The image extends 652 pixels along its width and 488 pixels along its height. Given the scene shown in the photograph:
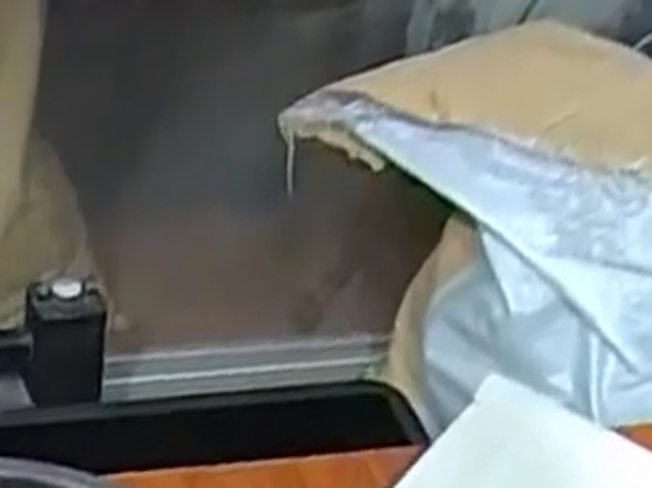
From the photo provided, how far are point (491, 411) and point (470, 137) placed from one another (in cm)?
58.3

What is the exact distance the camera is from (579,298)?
3.618 feet

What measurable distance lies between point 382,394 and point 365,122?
265 millimetres

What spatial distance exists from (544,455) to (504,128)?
1.952 ft

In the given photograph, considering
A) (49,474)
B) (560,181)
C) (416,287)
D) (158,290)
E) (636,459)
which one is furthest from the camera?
(158,290)

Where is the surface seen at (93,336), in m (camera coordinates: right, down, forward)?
(-0.205, 0.081, 1.164)

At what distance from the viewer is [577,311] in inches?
43.69

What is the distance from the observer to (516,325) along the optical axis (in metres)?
1.132

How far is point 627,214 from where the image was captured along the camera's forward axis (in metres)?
1.082

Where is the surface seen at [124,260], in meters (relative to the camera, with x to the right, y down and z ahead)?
(-0.221, 0.018, 1.461)

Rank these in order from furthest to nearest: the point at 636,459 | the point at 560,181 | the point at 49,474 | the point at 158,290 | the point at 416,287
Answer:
1. the point at 158,290
2. the point at 416,287
3. the point at 560,181
4. the point at 636,459
5. the point at 49,474

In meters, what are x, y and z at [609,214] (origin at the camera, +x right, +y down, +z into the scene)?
(0.221, -0.023, 1.082)

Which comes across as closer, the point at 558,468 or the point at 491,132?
the point at 558,468

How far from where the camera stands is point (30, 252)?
1382 millimetres

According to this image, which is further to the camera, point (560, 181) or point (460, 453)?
point (560, 181)

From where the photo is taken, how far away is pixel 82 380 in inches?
46.12

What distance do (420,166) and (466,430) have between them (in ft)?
2.048

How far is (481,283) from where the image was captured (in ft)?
3.812

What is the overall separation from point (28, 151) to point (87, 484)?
3.125 feet

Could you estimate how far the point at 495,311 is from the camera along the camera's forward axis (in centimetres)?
114.2

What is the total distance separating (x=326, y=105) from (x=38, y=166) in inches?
14.35

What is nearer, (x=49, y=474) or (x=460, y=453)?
(x=49, y=474)

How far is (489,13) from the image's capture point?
54.09 inches
